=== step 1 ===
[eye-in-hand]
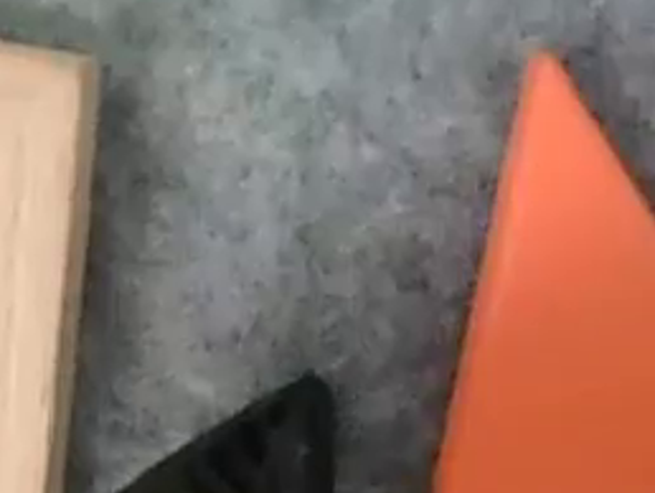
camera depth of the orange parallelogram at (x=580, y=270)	10.2cm.
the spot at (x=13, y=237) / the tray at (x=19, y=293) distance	0.5cm.
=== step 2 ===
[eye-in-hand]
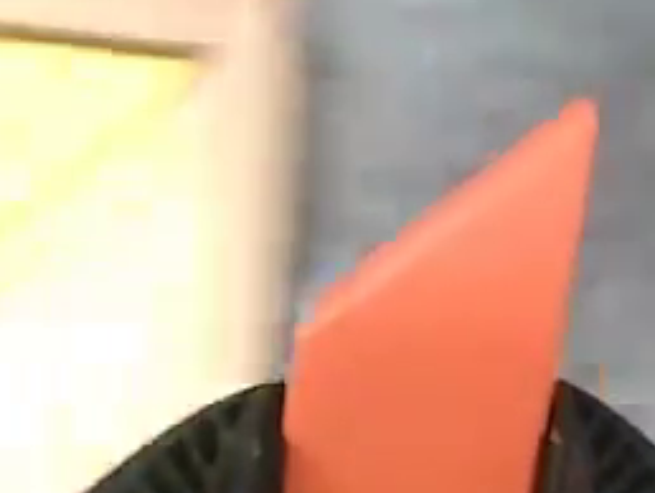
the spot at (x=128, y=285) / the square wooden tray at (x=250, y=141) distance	2.9cm.
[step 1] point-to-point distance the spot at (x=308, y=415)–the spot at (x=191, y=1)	4.0cm.
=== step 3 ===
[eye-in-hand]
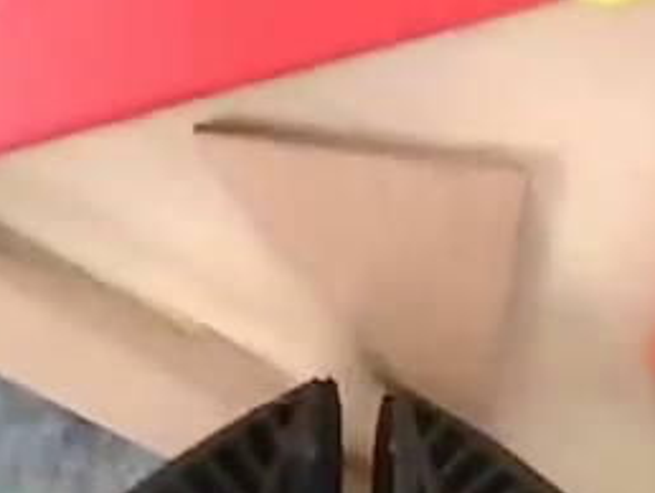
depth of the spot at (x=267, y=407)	11.1cm.
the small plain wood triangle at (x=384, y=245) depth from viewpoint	12.0cm.
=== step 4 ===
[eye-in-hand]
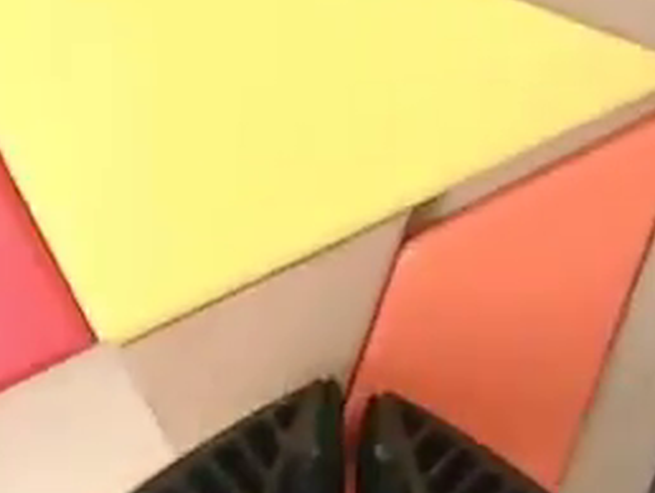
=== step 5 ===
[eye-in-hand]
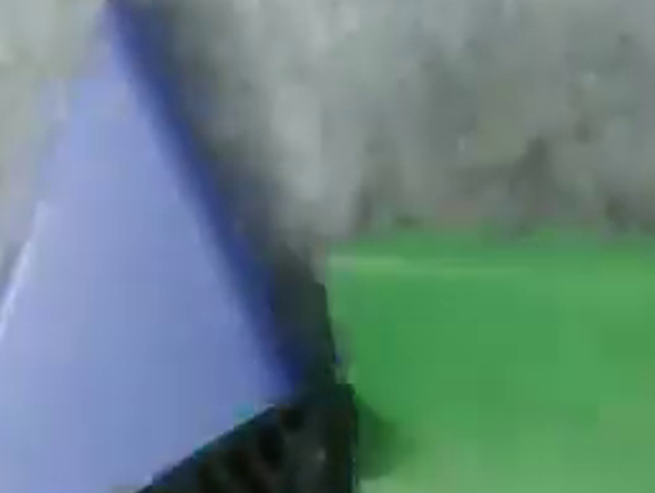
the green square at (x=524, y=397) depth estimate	11.2cm.
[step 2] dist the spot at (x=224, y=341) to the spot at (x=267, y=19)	4.7cm.
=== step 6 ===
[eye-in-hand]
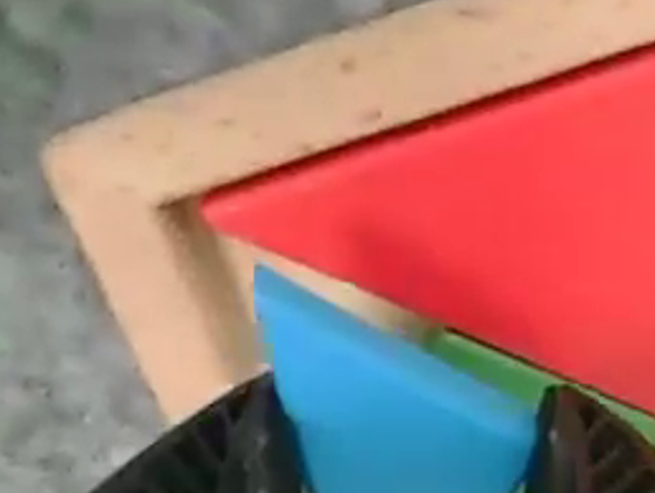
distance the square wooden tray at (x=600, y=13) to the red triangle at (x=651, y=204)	2.2cm.
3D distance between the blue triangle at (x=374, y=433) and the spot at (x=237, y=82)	3.9cm.
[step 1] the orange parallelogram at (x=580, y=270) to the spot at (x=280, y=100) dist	3.2cm.
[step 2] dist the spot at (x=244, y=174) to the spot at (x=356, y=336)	5.6cm.
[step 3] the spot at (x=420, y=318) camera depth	12.2cm.
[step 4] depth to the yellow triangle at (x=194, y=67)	11.7cm.
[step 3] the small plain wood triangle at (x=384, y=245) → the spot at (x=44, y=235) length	3.5cm.
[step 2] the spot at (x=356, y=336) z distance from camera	11.4cm.
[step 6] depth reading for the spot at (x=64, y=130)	12.8cm.
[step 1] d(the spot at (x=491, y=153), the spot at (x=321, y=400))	2.9cm.
